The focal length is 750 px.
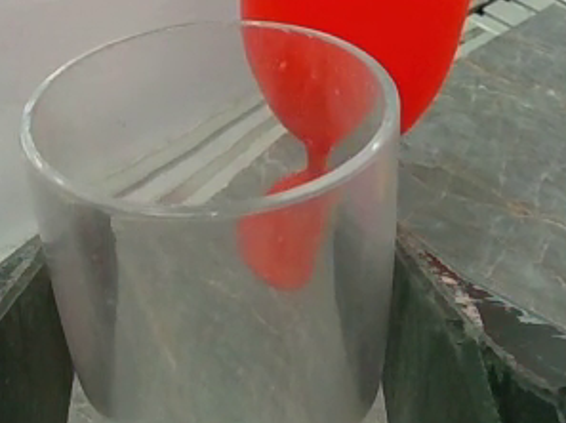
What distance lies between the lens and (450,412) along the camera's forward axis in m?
0.099

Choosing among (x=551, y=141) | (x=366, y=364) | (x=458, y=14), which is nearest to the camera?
(x=366, y=364)

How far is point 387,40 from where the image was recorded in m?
0.227

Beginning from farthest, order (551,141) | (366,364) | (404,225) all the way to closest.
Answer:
(551,141) → (404,225) → (366,364)

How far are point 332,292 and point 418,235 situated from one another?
26.0cm

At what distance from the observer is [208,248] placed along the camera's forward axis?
0.098 meters

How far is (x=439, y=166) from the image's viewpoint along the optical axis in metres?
0.397

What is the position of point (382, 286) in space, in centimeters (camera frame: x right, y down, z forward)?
(1.6, 1.2, 12.4)

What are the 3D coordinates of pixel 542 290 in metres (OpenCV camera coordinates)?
(0.116, 0.035, 0.344)

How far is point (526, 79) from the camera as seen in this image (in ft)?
1.469

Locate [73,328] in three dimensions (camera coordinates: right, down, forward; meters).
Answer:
(-0.033, 0.019, 0.119)

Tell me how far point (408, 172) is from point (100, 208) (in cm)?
31.2

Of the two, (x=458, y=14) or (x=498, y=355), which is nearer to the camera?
(x=498, y=355)

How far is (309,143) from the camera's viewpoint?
14.9cm

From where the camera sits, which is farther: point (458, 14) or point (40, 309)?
point (458, 14)

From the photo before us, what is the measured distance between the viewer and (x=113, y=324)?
11.0cm

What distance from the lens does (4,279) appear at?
0.113 metres

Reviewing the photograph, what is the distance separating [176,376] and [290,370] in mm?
17

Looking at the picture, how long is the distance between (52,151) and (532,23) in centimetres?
43.3

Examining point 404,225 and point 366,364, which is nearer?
point 366,364

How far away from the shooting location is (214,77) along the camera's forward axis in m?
0.147

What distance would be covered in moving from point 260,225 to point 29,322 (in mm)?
39

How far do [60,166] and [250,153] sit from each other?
0.148ft
